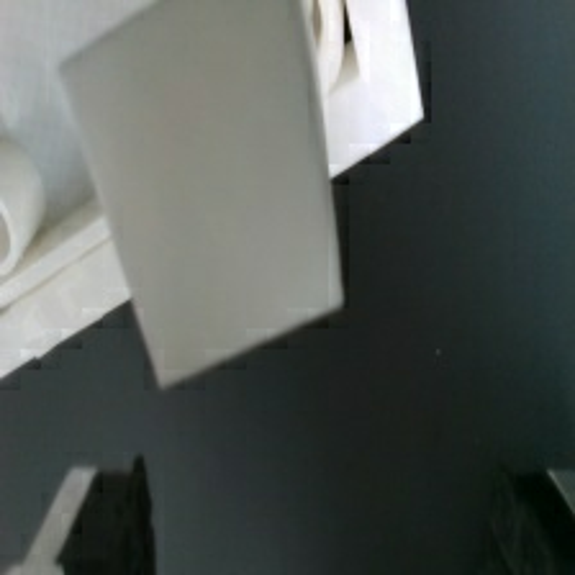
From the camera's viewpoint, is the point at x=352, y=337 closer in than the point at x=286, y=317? No.
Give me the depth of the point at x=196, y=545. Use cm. 33.3
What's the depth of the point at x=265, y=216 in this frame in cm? 5.7
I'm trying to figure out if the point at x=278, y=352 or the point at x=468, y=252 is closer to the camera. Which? point at x=468, y=252
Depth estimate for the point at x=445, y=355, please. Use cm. 24.3
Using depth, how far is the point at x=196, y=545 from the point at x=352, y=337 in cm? 17.7
